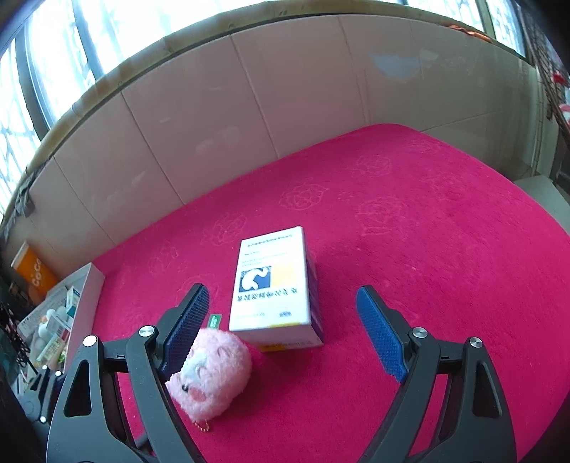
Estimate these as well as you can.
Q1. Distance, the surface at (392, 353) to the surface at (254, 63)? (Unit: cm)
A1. 39.9 cm

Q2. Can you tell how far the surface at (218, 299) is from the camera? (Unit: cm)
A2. 21.5 cm

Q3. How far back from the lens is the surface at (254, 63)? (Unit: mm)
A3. 281 mm

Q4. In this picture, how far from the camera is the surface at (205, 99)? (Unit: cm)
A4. 29.6 cm

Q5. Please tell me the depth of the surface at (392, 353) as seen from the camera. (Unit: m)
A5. 0.067 m

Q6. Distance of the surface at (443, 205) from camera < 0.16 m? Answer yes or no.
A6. no

